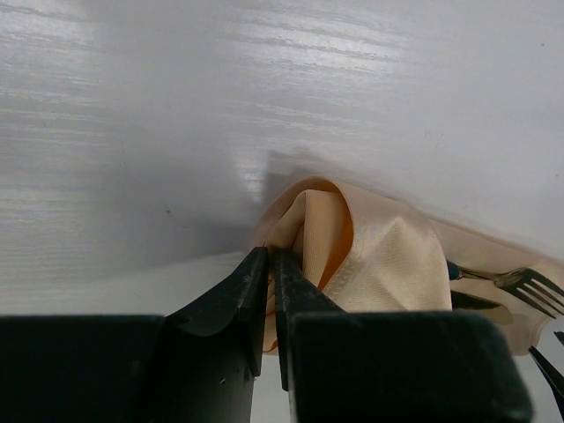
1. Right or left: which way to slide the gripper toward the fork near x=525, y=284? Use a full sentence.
Aligning the TCP with the fork near x=525, y=284 requires a shift to the right.
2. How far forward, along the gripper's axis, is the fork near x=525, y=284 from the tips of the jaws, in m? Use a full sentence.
Moving straight along its axis, the tool tip reaches the level of the fork near x=525, y=284 after 0.021m.
